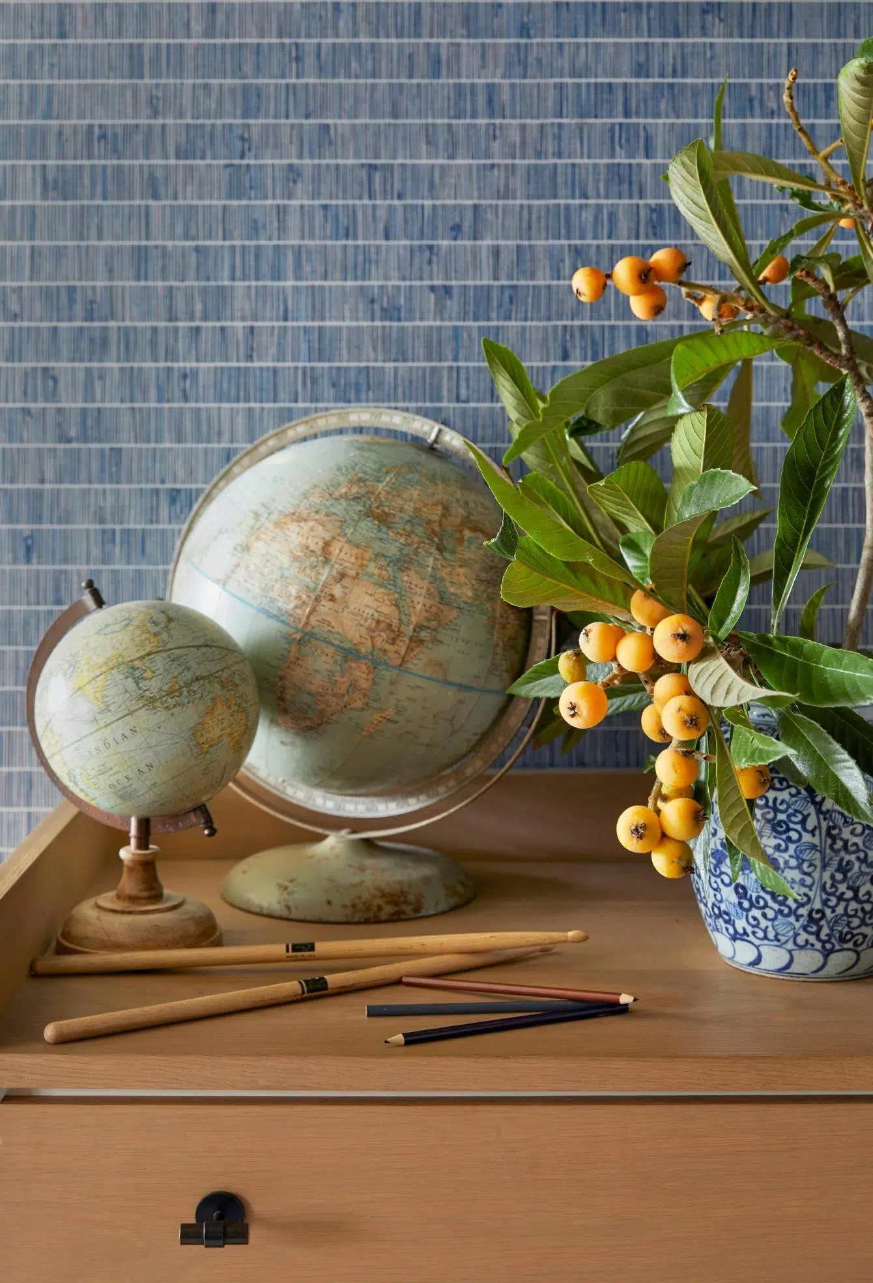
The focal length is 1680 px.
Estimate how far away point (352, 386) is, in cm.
165.0
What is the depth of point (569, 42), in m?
1.628
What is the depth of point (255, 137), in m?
1.630
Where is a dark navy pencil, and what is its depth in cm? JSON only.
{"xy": [505, 1025], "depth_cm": 119.3}
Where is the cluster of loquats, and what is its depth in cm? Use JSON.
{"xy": [658, 723], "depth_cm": 117.7}
